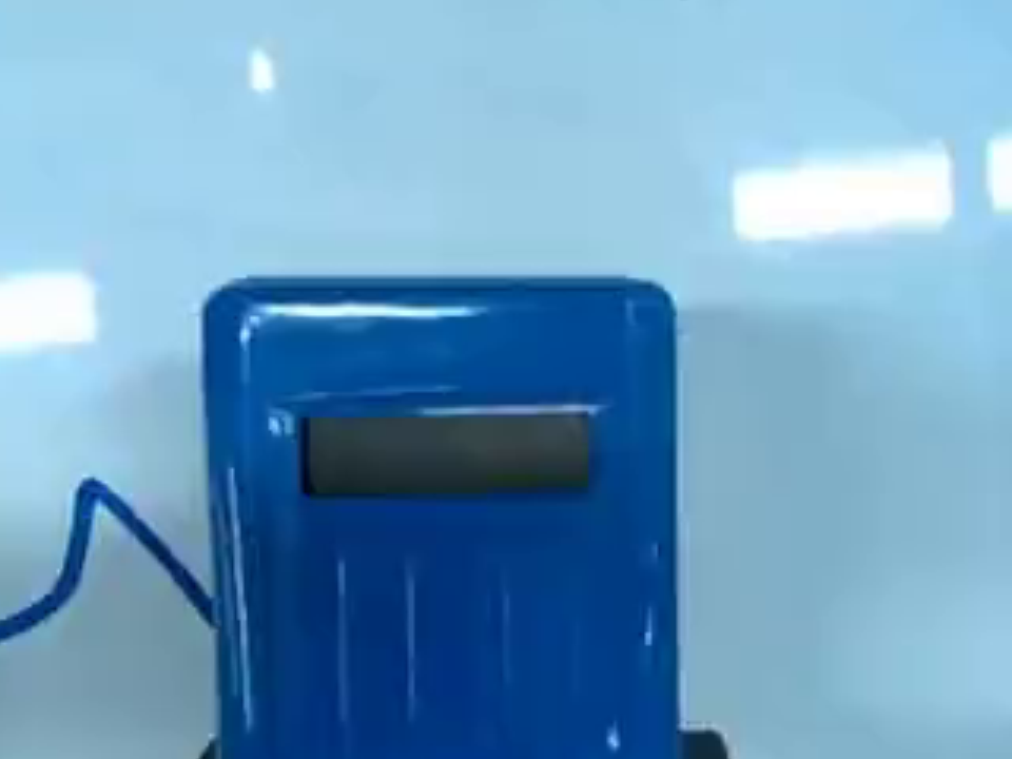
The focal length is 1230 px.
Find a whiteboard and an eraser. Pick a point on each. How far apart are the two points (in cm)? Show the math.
Whiteboard: at (918, 532), depth ~ 19.0 cm
Eraser: at (441, 627), depth ~ 12.4 cm
Difference across the image ~ 6.9 cm
Depth difference = 19.0 - 12.4 = 6.6 cm
Total distance = sqrt(difference across the image**2 + depth difference**2) = sqrt(6.9**2 + 6.6**2) = 9.5 cm
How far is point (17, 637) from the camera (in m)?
0.195
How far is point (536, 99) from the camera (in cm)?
19.4
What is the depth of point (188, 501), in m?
0.195
